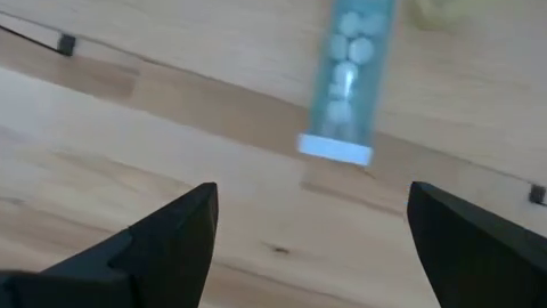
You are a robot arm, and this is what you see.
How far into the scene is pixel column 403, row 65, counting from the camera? The depth is 15.4 cm.
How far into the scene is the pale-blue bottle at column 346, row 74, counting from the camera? The depth is 14.2 cm.
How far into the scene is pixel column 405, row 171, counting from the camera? The depth is 30.5 cm.
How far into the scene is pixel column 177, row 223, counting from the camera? The depth is 7.8 cm.
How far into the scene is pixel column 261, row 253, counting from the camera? The depth is 30.5 cm.
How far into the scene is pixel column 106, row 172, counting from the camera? The depth is 30.0 cm.
